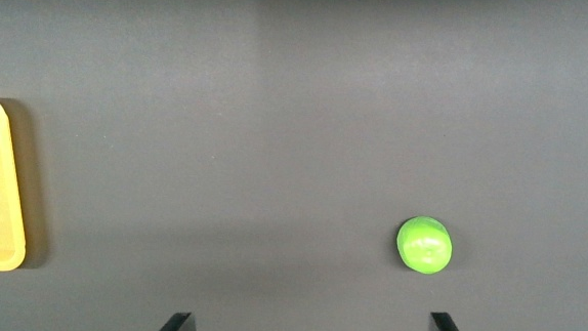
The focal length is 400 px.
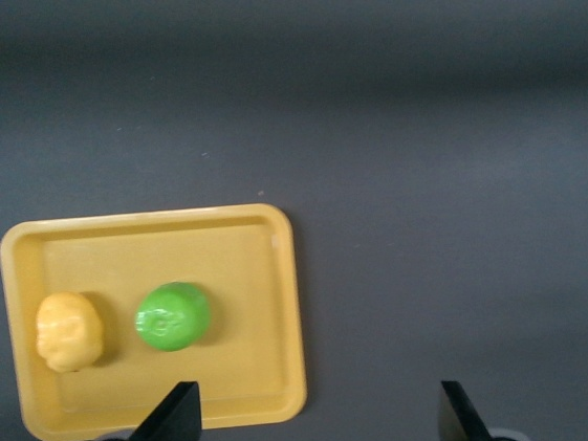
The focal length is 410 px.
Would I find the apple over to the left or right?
left
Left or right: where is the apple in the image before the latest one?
right
